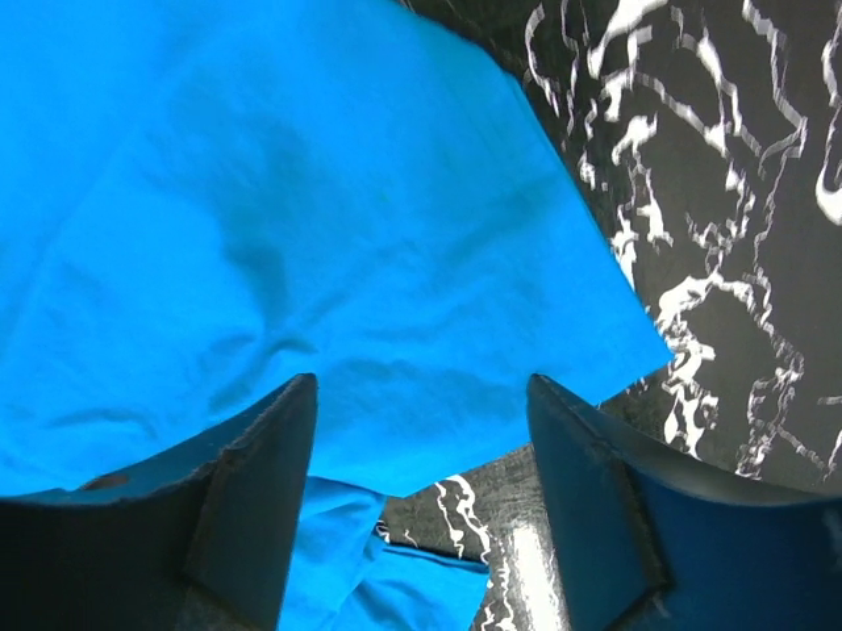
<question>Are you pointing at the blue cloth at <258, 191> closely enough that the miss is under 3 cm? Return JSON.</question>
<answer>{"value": false}</answer>
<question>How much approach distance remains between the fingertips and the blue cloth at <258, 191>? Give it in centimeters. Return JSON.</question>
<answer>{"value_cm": 10.9}</answer>
